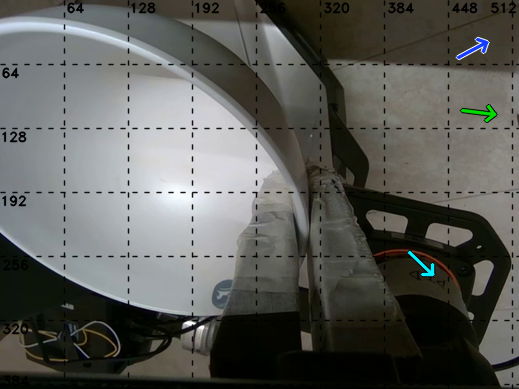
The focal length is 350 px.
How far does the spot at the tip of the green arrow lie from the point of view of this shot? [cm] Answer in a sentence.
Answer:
In this image, the depth of the spot at the tip of the green arrow is roughly 61.5cm.
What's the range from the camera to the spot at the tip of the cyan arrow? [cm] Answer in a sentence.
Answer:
The spot at the tip of the cyan arrow is at a depth of 25.4cm.
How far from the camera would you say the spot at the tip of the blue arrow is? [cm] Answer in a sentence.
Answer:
Relative to the camera, the spot at the tip of the blue arrow sits at a depth of 56.4cm.
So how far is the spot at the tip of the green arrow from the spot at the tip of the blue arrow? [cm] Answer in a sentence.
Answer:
As the crow flies, the spot at the tip of the green arrow to the spot at the tip of the blue arrow is 12.9cm.
